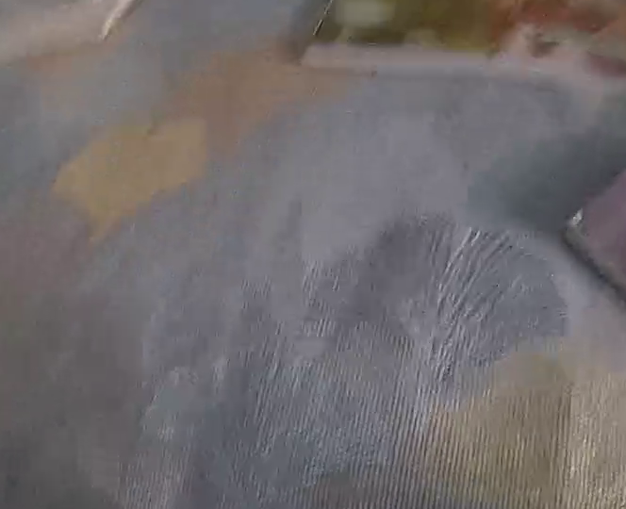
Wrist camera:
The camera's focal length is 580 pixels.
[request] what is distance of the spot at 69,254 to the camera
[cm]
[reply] 14.3
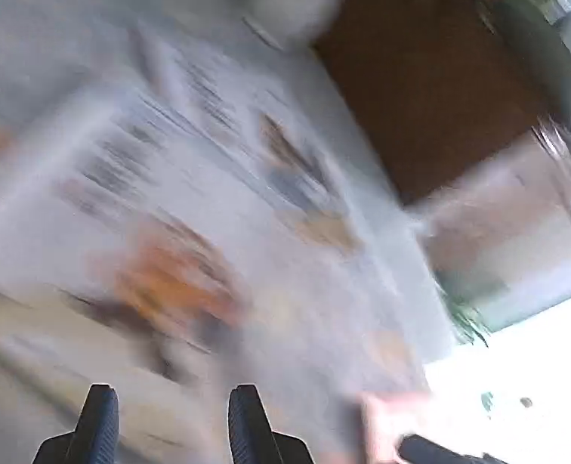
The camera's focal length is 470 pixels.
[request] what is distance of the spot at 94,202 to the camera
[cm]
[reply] 24.3
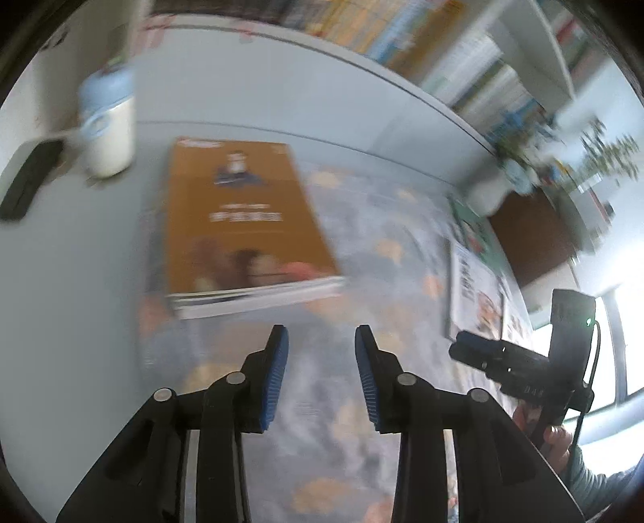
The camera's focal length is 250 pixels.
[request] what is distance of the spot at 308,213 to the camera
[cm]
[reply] 26.9
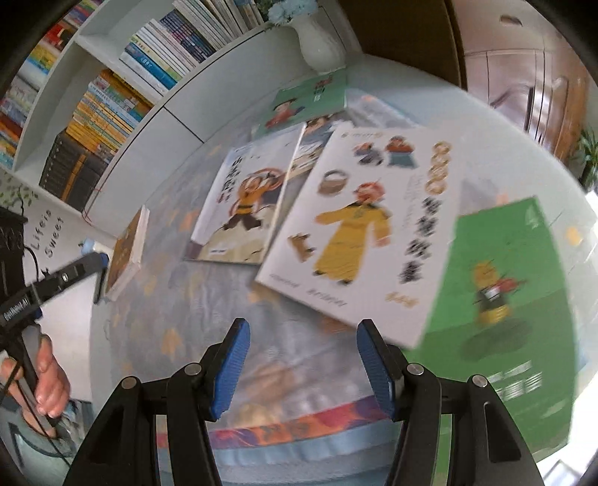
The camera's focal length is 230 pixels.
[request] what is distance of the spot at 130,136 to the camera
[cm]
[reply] 43.2
